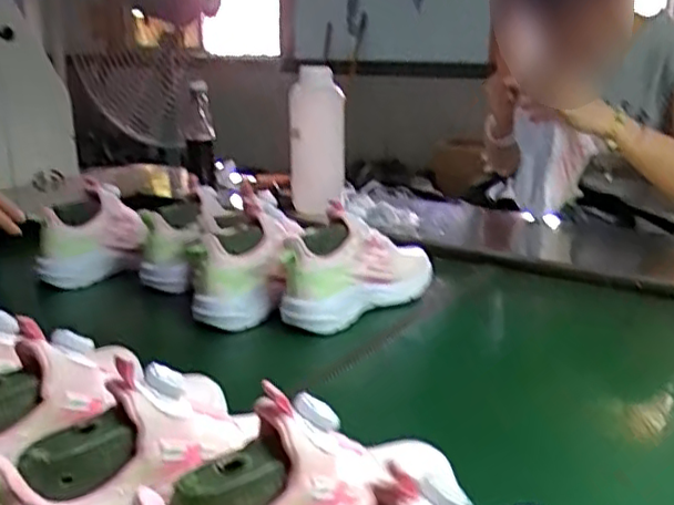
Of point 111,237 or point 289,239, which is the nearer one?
point 289,239

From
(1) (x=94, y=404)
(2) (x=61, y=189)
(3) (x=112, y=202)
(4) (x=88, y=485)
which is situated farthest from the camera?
(2) (x=61, y=189)

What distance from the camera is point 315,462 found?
402 millimetres

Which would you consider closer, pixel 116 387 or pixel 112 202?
pixel 116 387

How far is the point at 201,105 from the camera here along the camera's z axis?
4.372ft

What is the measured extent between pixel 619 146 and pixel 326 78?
491 millimetres

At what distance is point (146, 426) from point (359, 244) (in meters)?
0.453

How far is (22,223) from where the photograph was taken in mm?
1029

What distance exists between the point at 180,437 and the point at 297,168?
2.663ft

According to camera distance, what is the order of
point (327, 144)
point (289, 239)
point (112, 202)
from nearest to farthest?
1. point (289, 239)
2. point (112, 202)
3. point (327, 144)

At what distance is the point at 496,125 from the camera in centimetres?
132.0

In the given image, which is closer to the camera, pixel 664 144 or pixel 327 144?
pixel 664 144

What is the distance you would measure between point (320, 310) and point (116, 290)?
0.349 meters

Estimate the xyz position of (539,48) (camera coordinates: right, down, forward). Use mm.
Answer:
(303, -306, 1059)

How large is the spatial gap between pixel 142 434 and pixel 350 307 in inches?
17.31

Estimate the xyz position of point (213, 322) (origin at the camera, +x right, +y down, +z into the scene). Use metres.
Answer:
(-0.145, 0.083, 0.833)

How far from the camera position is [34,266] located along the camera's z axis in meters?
1.032

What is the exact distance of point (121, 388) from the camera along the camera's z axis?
444mm

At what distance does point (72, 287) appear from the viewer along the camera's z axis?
1058 millimetres

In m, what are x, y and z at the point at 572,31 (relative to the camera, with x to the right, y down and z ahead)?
(0.349, -0.327, 1.047)

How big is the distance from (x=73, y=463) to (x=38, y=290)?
0.730 meters

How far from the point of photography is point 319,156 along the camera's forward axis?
47.97 inches

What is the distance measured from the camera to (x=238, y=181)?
1.443m
